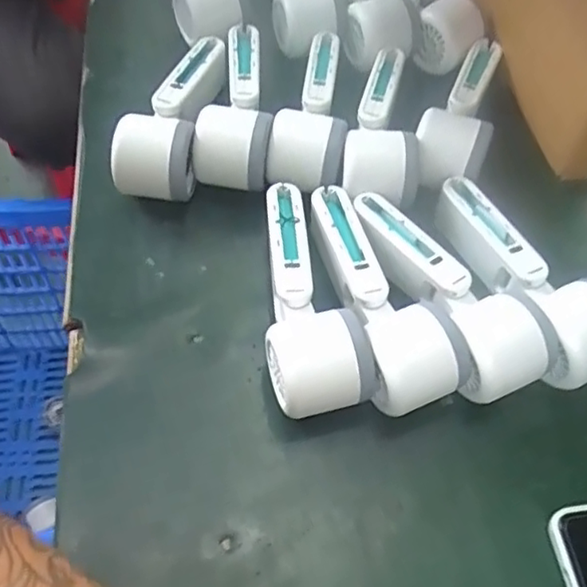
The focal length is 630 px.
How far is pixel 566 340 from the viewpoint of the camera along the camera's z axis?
15.00 inches

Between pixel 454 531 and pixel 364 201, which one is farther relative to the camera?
pixel 364 201

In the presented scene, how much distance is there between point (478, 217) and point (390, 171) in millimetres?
71

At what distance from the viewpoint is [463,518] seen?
375 millimetres

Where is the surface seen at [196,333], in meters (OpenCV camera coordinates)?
(-0.065, 0.027, 0.422)

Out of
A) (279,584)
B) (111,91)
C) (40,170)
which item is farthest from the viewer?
(40,170)

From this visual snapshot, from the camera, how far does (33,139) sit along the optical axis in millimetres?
730

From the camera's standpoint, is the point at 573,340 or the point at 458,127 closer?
the point at 573,340

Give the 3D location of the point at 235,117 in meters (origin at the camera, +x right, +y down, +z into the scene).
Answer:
(-0.042, -0.129, 0.460)

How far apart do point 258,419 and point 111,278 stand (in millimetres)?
148

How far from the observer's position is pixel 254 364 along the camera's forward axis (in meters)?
0.41

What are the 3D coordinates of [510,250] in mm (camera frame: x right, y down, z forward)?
(147, -29, 423)

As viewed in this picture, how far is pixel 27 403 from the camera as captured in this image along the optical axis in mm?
1146

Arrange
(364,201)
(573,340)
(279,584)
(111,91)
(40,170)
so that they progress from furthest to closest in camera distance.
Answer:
(40,170)
(111,91)
(364,201)
(573,340)
(279,584)

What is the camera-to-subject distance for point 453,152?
45.9 centimetres

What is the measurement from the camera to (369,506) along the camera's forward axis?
372mm

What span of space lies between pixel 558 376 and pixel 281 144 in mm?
243

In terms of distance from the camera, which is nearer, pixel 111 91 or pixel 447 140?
pixel 447 140

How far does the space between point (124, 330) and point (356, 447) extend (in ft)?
0.57

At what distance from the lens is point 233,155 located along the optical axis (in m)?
0.45

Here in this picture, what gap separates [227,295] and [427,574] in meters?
0.21

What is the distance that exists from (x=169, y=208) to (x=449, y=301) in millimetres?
218

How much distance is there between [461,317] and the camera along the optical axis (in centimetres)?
39.2
